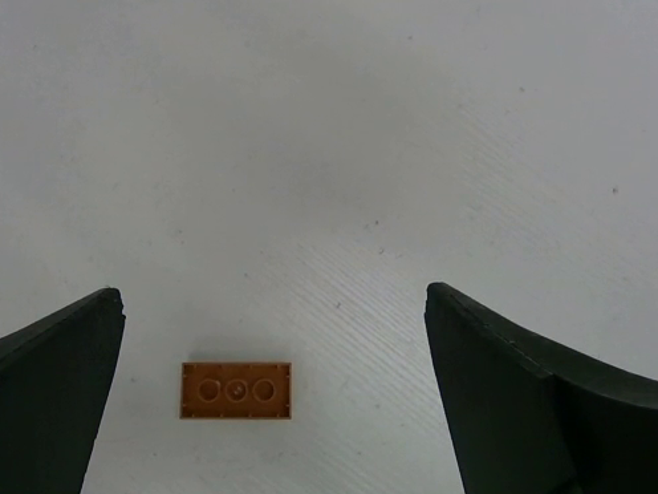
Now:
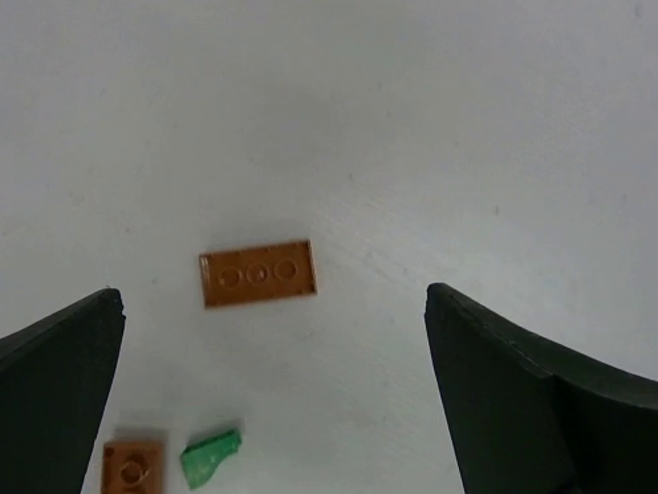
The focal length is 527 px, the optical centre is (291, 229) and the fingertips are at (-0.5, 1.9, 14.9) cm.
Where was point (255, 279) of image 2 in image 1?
[233, 395]
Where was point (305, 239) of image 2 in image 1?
[287, 362]
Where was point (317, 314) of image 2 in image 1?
[289, 437]
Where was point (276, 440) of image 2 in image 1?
out of view
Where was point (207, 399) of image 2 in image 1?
out of view
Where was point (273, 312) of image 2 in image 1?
[246, 431]
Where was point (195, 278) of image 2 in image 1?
[175, 384]
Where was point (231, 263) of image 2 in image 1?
[212, 375]
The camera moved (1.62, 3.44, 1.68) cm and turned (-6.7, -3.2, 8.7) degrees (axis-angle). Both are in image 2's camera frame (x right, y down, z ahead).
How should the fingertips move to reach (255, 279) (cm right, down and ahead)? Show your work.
In image 1: (233, 395)
Lens distortion: small
Without the rotation = (233, 395) rotated by (6.7, 3.2, -8.7) degrees = (284, 334)
Disparity in y = 334 − 279 = 55 px
Pixels from centre = 334 − 229 = 105 px
Depth = (focal length × move down − pixels from centre × move ahead) / disparity = (527 × 3.44 − 105 × 1.68) / 55 = (1812.88 − 176.4) / 55 = 1636.48 / 55 = 29.8 cm
Right of the camera = (x − centre x) × depth / focal length = (255 − 291) × 29.8 / 527 = -2.0 cm
Down from the camera = (y − centre y) × depth / focal length = (279 − 229) × 29.8 / 527 = 2.8 cm
From the fingertips = (right, down, depth) − fingertips = (-2.0, 2.8, 29.8) − (-0.5, 1.9, 14.9) = (-1.5, 0.9, 14.9) cm
Between the fingers? no
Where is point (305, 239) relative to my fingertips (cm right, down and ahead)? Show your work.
In image 1: (287, 362)
Lens distortion: small
Without the rotation = (287, 362) rotated by (6.7, 3.2, -8.7) degrees = (331, 295)
Disparity in y = 295 − 239 = 56 px
Pixels from centre = 295 − 229 = 66 px
Depth = (focal length × move down − pixels from centre × move ahead) / disparity = (527 × 3.44 − 66 × 1.68) / 56 = (1812.88 − 110.88) / 56 = 1702 / 56 = 30.4 cm
Right of the camera = (x − centre x) × depth / focal length = (305 − 291) × 30.4 / 527 = 0.8 cm
Down from the camera = (y − centre y) × depth / focal length = (239 − 229) × 30.4 / 527 = 0.6 cm
From the fingertips = (right, down, depth) − fingertips = (0.8, 0.6, 30.4) − (-0.5, 1.9, 14.9) = (1.3, -1.3, 15.5) cm
Between the fingers? no
